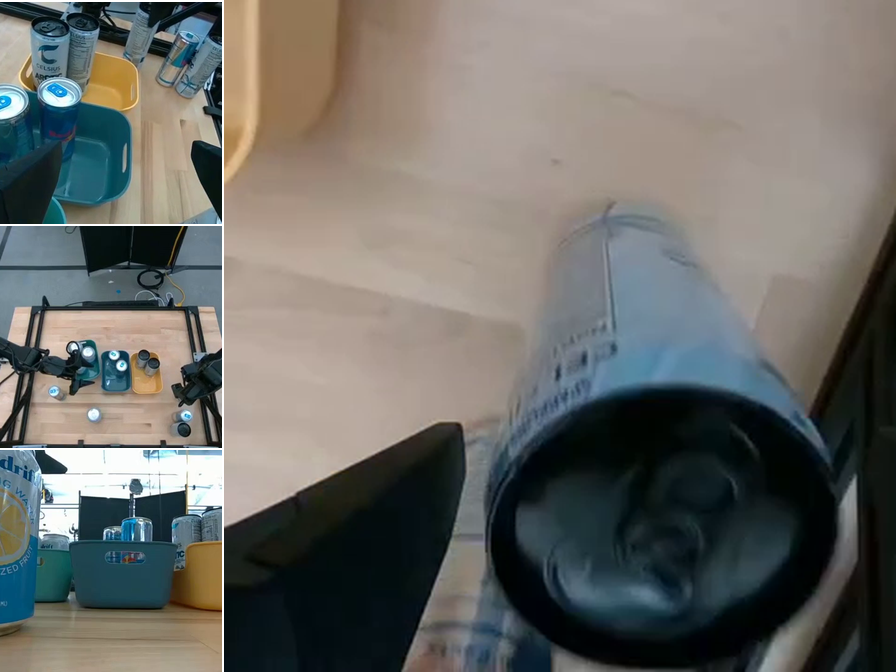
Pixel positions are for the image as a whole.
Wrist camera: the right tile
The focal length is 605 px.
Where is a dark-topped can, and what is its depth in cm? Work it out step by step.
Pixel: (655, 504)
Endpoints: (511, 401), (834, 502)
Apparent span = √((834 − 511)² + (502 − 401)²) = 338 px
Actual span ≈ 6.1 cm
Distance from the camera = focal length × actual span / apparent span = 605 × 6.1 / 338 = 10.9 cm
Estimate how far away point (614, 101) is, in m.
0.212
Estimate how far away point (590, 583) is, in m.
0.107
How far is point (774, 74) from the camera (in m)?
0.210
